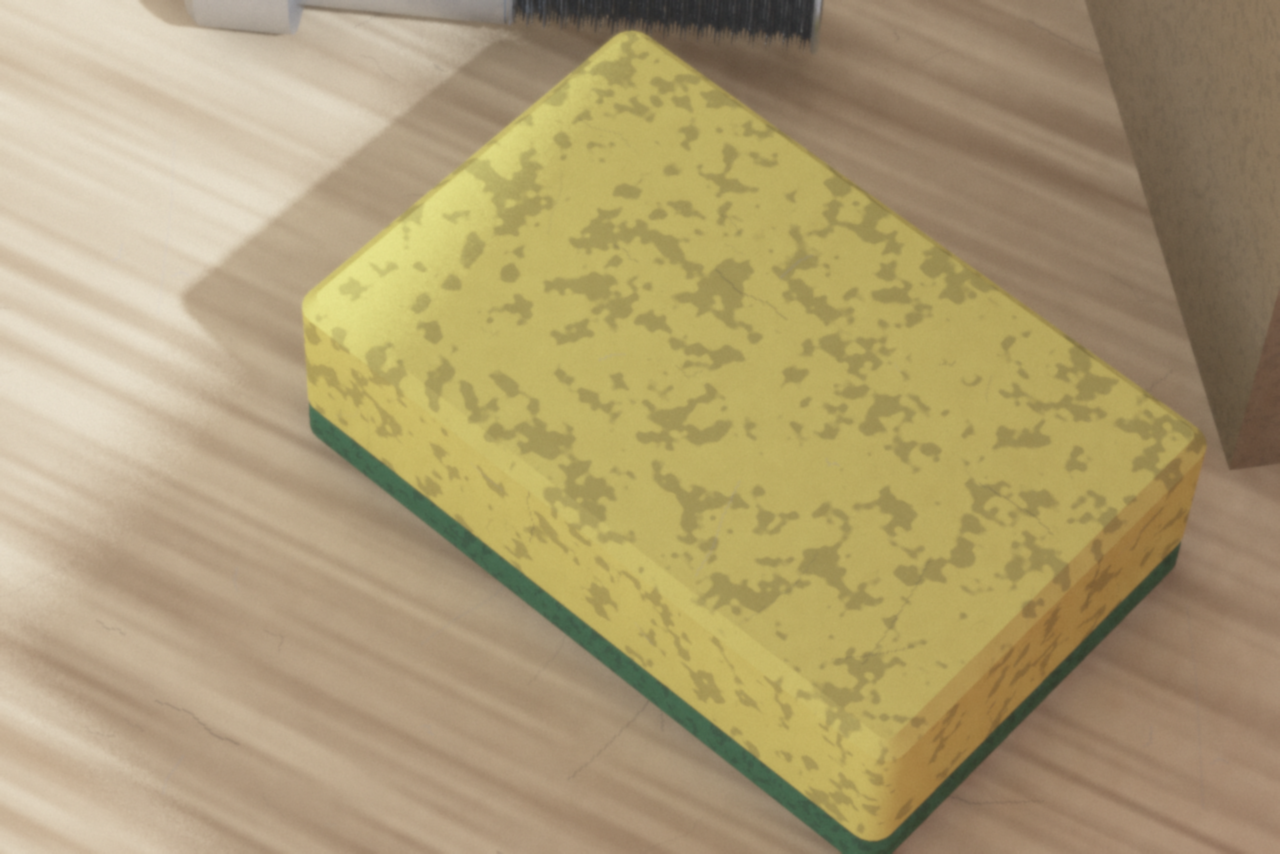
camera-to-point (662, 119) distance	56.0 centimetres
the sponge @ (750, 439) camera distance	53.0 centimetres
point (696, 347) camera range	53.8 centimetres
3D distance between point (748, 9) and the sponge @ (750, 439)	8.8 centimetres
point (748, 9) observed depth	59.2 centimetres
